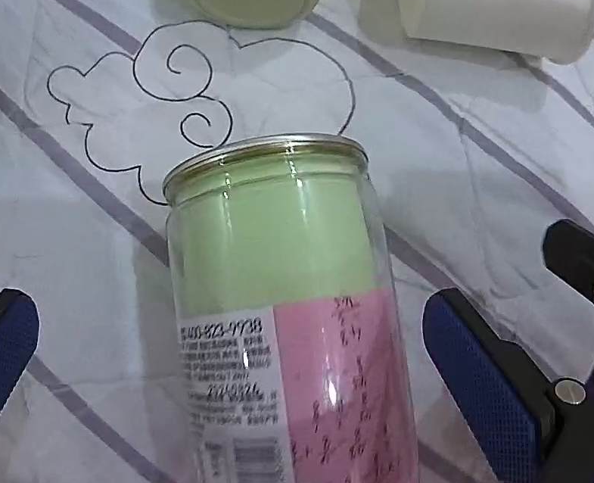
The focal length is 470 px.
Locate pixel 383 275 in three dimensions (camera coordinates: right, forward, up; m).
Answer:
(0.024, 0.129, -0.010)

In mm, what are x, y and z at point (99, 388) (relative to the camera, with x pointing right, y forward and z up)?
(-71, 157, -57)

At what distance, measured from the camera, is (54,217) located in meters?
0.167

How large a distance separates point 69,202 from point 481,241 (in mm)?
170

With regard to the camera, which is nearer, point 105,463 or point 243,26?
point 105,463

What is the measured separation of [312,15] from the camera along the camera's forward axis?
0.659 ft

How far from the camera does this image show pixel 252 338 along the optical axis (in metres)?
0.111

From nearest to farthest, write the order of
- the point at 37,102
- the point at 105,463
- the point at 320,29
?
the point at 105,463
the point at 37,102
the point at 320,29

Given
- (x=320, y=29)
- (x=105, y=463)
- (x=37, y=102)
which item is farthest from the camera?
(x=320, y=29)

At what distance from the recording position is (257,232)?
0.386 feet

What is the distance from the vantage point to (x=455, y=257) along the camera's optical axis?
0.612 ft

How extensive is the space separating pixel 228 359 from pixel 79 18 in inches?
6.95

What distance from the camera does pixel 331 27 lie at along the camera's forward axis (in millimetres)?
201

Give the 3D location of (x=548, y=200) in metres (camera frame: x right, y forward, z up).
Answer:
(0.120, 0.198, 0.014)

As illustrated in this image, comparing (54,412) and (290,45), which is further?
(290,45)

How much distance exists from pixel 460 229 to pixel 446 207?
0.036ft

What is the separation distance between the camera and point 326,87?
0.637 feet

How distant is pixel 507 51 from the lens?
0.696 ft

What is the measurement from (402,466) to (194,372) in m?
0.062

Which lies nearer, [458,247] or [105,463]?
[105,463]

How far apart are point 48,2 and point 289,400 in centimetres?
21.2

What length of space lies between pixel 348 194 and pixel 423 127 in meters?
0.088

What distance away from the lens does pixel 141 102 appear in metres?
0.182
